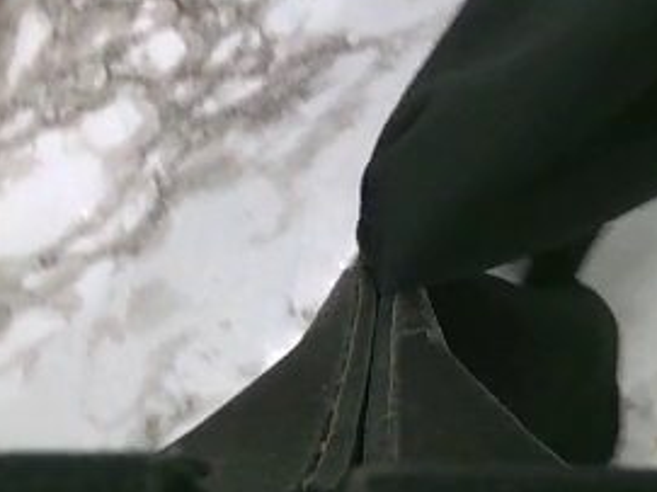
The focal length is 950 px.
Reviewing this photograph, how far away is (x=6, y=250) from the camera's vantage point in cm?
49.2

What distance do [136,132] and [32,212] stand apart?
2.60 inches

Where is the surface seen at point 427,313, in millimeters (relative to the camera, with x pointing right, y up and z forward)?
(13, -9, 125)

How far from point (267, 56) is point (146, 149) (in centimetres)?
7.6

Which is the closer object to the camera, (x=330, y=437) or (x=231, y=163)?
(x=330, y=437)

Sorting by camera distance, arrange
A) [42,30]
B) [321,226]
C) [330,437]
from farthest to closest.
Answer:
1. [42,30]
2. [321,226]
3. [330,437]

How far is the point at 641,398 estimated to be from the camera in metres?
0.429

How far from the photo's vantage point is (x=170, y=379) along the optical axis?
47.3 cm

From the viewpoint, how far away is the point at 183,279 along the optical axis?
1.553 ft

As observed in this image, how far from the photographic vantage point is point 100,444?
47.9cm

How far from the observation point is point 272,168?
0.466 meters

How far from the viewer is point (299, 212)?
462mm

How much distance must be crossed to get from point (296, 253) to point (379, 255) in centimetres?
31.9

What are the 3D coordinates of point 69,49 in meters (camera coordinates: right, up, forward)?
(-0.131, 0.100, 0.489)

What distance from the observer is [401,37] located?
45.5 centimetres

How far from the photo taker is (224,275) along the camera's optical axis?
469 mm

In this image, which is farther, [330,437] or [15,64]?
[15,64]

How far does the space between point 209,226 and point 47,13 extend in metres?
0.141

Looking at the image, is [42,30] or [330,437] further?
[42,30]

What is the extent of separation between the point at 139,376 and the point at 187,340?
3.0 centimetres

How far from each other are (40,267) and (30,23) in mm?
125

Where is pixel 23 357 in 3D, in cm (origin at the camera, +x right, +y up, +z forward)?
(-14.9, -5.4, 48.8)

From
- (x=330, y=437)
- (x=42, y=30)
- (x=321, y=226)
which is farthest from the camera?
(x=42, y=30)
